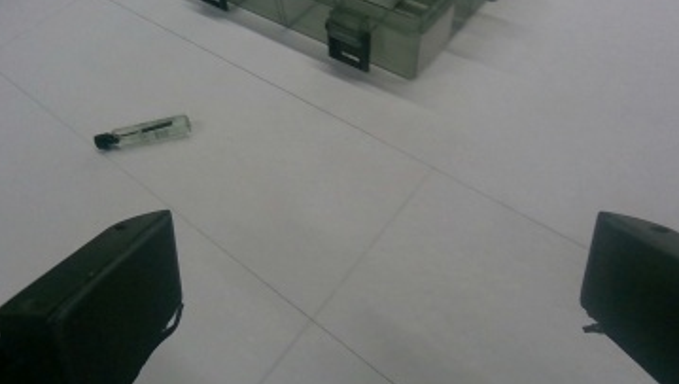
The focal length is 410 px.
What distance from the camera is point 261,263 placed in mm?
184

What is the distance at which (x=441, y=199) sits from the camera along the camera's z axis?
19.2 centimetres

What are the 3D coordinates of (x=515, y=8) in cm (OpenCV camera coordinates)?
(11.0, -11.5, 25.9)

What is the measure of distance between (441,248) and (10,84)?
29.0 cm

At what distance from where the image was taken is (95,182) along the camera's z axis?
218 millimetres

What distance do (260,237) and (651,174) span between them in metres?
0.183

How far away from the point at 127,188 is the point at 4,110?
4.55 inches

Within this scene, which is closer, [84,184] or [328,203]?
[328,203]

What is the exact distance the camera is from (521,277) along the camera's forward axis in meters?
0.169

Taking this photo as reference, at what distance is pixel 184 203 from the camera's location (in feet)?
0.674

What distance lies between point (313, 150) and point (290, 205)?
1.34 inches

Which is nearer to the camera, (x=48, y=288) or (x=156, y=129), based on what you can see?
(x=48, y=288)

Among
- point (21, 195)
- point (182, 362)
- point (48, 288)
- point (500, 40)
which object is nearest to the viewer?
point (48, 288)

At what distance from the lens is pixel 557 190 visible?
7.44 inches

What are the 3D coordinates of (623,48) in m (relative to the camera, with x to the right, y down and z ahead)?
(0.160, -0.081, 0.233)

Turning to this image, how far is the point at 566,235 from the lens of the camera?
17.7 centimetres

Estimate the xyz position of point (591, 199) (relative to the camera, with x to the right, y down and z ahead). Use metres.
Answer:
(0.114, 0.003, 0.185)

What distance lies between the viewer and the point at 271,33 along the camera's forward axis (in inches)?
10.62

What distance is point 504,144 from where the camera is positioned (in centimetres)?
20.5

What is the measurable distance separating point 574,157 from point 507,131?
33 mm

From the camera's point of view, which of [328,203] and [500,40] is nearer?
[328,203]

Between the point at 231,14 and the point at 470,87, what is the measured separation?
169 millimetres

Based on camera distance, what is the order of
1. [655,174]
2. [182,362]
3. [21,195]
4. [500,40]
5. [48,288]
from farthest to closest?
[500,40] > [21,195] > [655,174] > [182,362] > [48,288]
